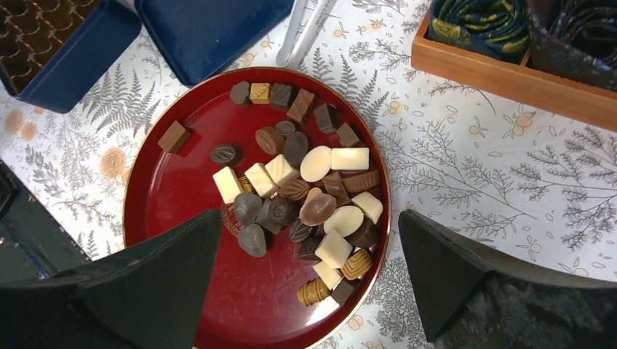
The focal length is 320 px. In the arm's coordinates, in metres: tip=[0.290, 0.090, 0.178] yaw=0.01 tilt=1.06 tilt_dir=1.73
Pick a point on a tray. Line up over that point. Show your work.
Tray: pixel (583, 102)
Going straight down, the gripper lands at: (355, 223)
Gap right in the image ≈ 0.186 m
Gap up in the image ≈ 0.091 m
Image right, in the arm's axes = (cos(yaw), sin(yaw)) = (cos(0.01), sin(0.01)) = (1.000, 0.010)
Image up, in the arm's axes = (-sin(yaw), cos(yaw)) = (-0.010, 1.000)
Move = gap right * image right + gap up * image up = 0.186 * (1.000, 0.010) + 0.091 * (-0.010, 1.000) = (0.185, 0.093) m
Target = tip + move = (0.290, 0.090) + (0.185, 0.093) = (0.475, 0.183) m
Length of the move = sqrt(0.185^2 + 0.093^2) = 0.207 m
Lined up already (within 0.02 m)? 0.207 >= 0.02, so no
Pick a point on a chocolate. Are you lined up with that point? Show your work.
Chocolate: pixel (268, 137)
Going straight down, the gripper lands at: (355, 223)
Gap right in the image ≈ -0.085 m
Gap up in the image ≈ 0.088 m
Image right, in the arm's axes = (cos(yaw), sin(yaw)) = (cos(0.01), sin(0.01)) = (1.000, 0.010)
Image up, in the arm's axes = (-sin(yaw), cos(yaw)) = (-0.010, 1.000)
Move = gap right * image right + gap up * image up = -0.085 * (1.000, 0.010) + 0.088 * (-0.010, 1.000) = (-0.086, 0.087) m
Target = tip + move = (0.290, 0.090) + (-0.086, 0.087) = (0.204, 0.177) m
Length of the move = sqrt((-0.086)^2 + 0.087^2) = 0.122 m
Lined up (within 0.02 m)? 0.122 >= 0.02, so no
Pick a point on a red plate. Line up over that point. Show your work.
Red plate: pixel (255, 316)
Going straight down, the gripper lands at: (355, 223)
Gap right in the image ≈ -0.109 m
Gap up in the image ≈ -0.094 m
Image right, in the arm's axes = (cos(yaw), sin(yaw)) = (cos(0.01), sin(0.01)) = (1.000, 0.010)
Image up, in the arm's axes = (-sin(yaw), cos(yaw)) = (-0.010, 1.000)
Move = gap right * image right + gap up * image up = -0.109 * (1.000, 0.010) + (-0.094) * (-0.010, 1.000) = (-0.108, -0.095) m
Target = tip + move = (0.290, 0.090) + (-0.108, -0.095) = (0.182, -0.005) m
Length of the move = sqrt((-0.108)^2 + (-0.095)^2) = 0.144 m
Lined up already (within 0.02 m)? 0.144 >= 0.02, so no
